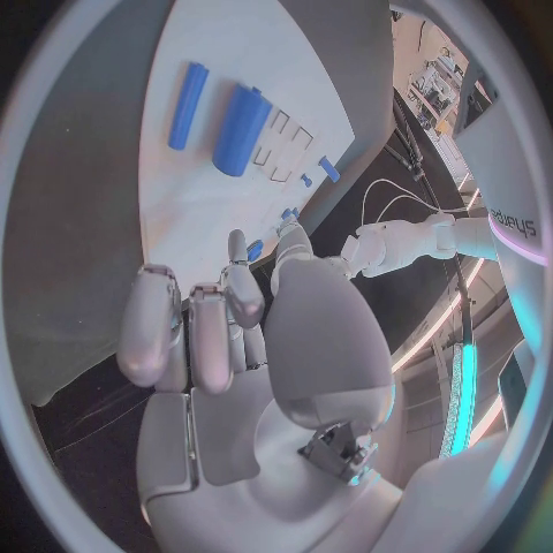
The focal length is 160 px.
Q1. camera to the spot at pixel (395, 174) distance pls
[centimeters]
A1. 52.6

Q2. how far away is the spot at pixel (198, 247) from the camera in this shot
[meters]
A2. 0.220

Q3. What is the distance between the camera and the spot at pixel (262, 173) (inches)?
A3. 7.8

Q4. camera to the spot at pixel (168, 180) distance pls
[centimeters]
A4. 11.3

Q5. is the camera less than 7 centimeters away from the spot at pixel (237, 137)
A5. No.

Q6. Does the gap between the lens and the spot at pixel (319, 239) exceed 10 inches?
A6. Yes.

